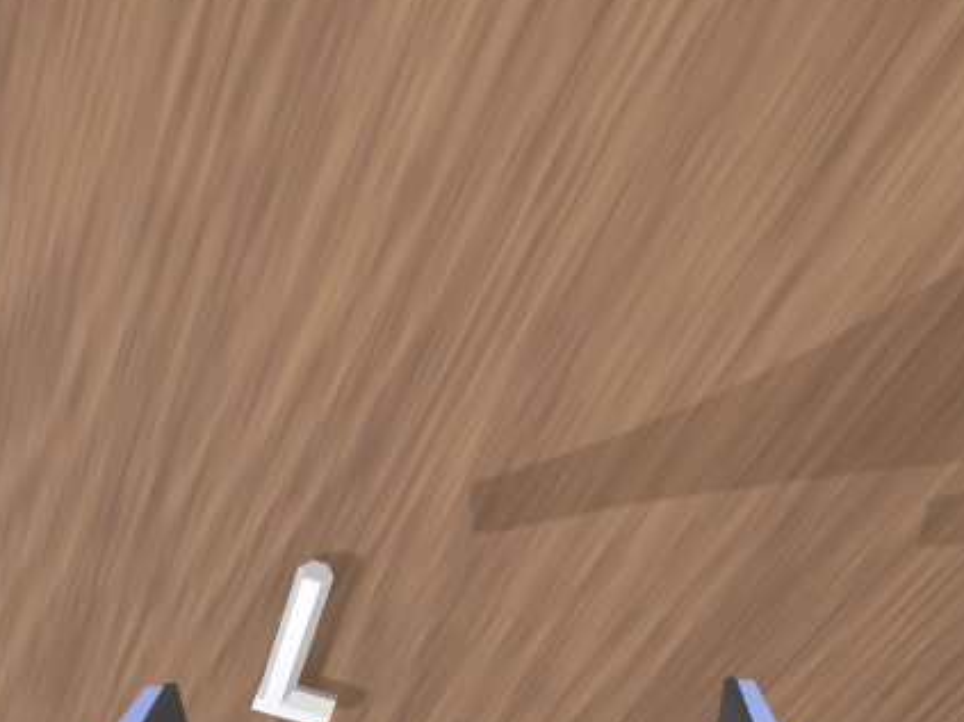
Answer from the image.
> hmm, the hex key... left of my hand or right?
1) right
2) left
2
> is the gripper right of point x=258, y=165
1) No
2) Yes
2
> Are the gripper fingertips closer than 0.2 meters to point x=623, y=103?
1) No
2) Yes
2
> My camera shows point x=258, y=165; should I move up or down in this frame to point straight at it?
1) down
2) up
2
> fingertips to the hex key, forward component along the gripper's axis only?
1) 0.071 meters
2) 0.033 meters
2
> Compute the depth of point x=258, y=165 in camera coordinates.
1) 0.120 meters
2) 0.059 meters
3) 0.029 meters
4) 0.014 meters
1
